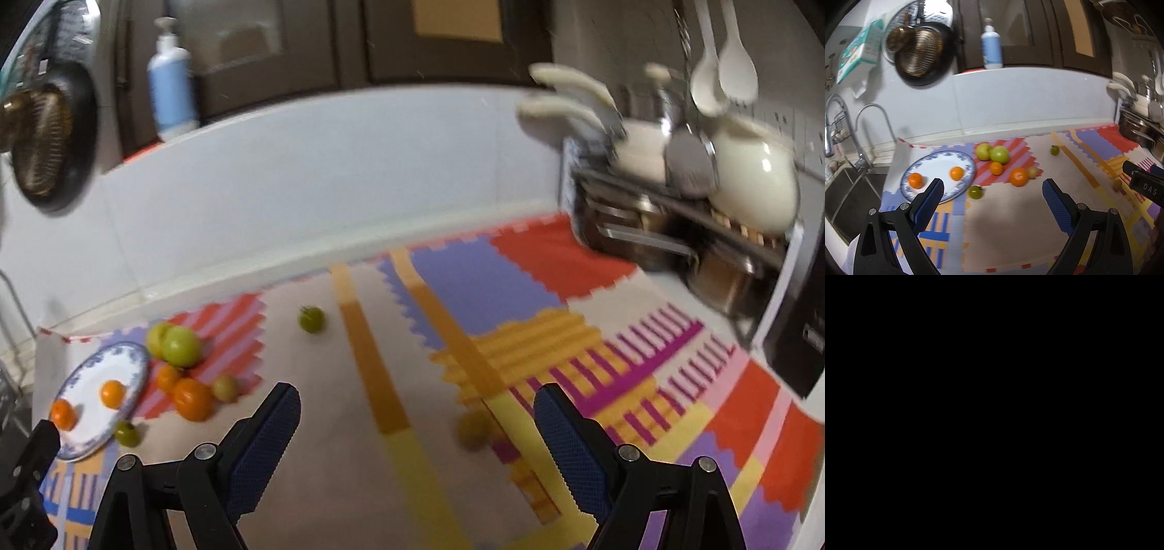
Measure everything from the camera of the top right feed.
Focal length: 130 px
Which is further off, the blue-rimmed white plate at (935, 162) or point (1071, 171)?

the blue-rimmed white plate at (935, 162)

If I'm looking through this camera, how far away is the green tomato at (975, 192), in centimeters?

About 24.2cm.

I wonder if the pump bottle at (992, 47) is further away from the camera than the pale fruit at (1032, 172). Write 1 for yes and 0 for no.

1

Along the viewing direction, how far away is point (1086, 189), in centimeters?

I'd estimate 22.2cm.

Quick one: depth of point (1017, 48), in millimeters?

Point (1017, 48) sits about 374mm away.

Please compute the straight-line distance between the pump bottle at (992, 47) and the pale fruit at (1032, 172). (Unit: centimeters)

37.5cm

